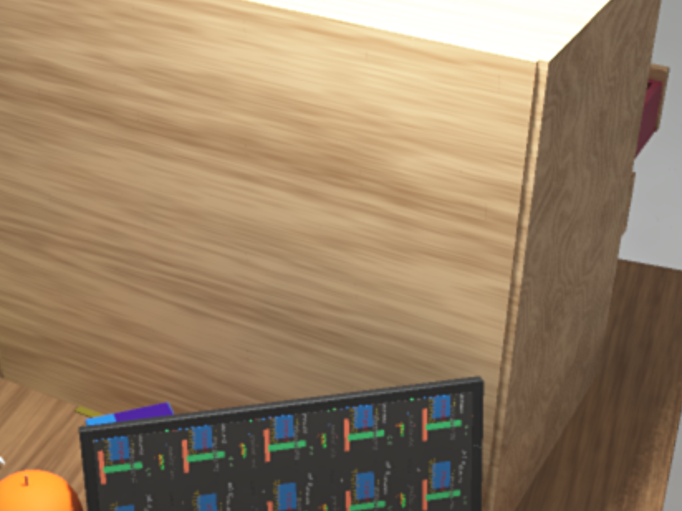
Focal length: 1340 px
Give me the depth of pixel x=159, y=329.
Around 1.171m

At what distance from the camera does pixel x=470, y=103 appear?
Around 0.925m

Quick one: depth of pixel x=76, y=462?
Around 1.203m

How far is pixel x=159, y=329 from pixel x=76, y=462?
Around 0.150m

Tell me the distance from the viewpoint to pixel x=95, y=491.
Around 0.959m

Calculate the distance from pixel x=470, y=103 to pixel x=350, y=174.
Around 0.119m

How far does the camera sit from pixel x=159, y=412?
Around 1.060m

